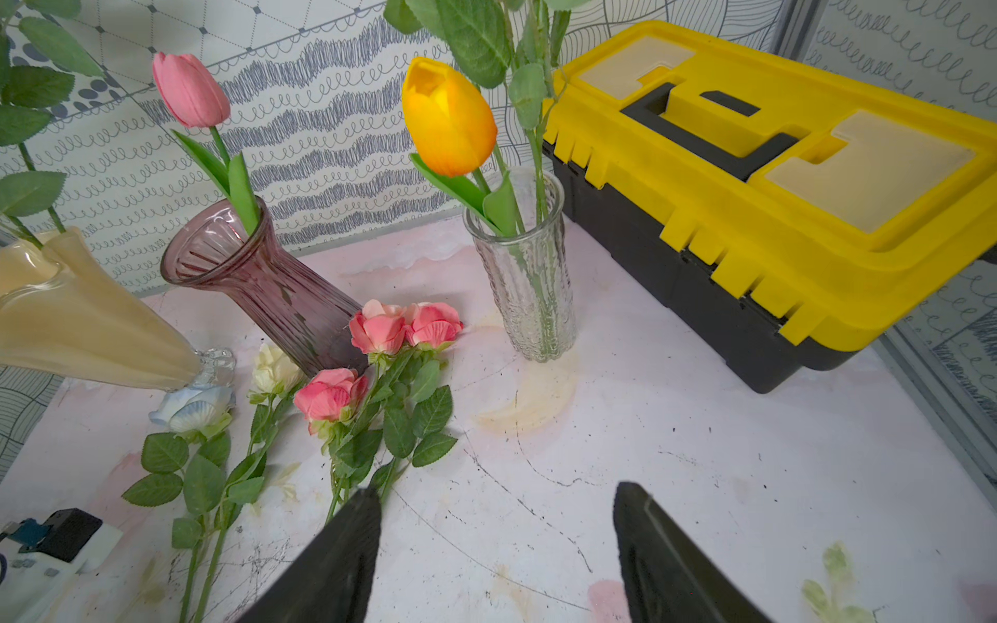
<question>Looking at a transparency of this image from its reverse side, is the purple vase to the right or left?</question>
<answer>Right</answer>
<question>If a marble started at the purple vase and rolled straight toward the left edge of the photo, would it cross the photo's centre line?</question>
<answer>No</answer>
